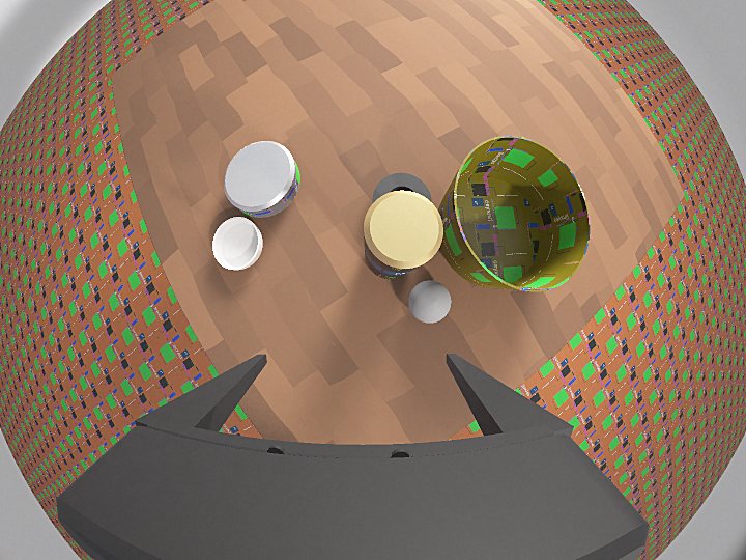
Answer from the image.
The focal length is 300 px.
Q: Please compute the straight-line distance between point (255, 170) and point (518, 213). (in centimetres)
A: 30.8
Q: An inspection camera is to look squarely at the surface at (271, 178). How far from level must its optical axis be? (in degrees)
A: 90
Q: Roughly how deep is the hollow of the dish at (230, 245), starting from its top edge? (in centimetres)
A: 1.5
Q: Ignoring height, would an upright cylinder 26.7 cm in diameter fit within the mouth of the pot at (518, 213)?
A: No.
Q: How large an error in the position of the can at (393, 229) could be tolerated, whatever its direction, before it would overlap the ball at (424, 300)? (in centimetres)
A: 1.6
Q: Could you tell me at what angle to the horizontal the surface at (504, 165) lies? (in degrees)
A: 86
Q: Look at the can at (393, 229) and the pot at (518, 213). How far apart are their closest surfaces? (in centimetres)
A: 2.4
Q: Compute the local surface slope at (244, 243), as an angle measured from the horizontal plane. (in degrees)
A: 0
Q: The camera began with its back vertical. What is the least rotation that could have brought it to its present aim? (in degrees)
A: 87
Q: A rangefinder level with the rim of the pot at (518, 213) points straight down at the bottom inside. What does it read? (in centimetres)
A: 8.9
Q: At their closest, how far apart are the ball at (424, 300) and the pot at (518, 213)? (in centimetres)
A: 2.4
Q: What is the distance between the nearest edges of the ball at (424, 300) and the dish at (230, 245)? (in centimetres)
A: 16.7
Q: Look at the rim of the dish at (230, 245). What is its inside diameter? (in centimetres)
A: 5.5
